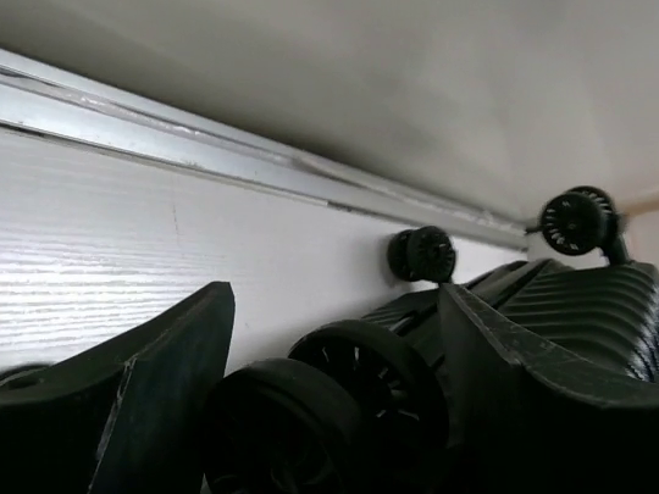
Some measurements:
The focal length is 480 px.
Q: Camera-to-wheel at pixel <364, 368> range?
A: ~0.123 m.
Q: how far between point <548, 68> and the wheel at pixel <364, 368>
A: ~0.333 m.
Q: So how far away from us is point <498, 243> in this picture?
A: ~0.718 m.
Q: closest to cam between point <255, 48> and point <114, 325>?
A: Point <114, 325>.
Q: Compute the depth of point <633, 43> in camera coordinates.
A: ~0.337 m.
